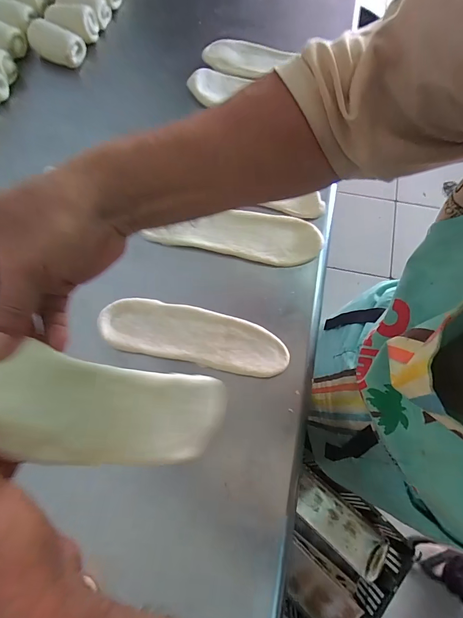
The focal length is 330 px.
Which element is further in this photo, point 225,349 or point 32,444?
point 225,349

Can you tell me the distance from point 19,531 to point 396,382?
247 mm

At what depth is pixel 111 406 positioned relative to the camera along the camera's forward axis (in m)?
0.245

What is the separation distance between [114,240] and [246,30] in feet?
2.178

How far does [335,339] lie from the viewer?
1.962ft

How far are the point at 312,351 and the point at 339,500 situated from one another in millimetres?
881

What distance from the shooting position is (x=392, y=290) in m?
0.490

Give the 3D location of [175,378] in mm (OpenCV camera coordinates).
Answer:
(-49, 60, 287)

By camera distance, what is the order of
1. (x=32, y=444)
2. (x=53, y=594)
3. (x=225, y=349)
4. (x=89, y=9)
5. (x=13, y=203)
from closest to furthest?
(x=53, y=594)
(x=13, y=203)
(x=32, y=444)
(x=225, y=349)
(x=89, y=9)

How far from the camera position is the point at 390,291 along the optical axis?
492 millimetres

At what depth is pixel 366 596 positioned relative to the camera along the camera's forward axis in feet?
3.315

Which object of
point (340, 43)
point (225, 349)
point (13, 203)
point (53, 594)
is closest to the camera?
point (53, 594)

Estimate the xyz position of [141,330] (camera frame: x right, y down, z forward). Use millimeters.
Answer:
(-116, 28, 426)

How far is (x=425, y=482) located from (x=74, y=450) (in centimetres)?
27.5

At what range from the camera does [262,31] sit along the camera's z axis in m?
0.669

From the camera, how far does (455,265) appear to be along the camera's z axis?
0.846 feet

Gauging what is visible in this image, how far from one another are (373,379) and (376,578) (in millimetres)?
1079

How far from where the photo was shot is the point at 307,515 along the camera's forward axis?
1068mm

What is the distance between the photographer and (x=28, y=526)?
154 mm

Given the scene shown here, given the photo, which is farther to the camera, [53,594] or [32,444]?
[32,444]

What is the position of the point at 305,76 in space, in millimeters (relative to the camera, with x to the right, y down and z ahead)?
(50, -155, 221)

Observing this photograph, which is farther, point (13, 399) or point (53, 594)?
point (13, 399)

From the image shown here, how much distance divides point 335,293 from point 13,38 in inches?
52.14
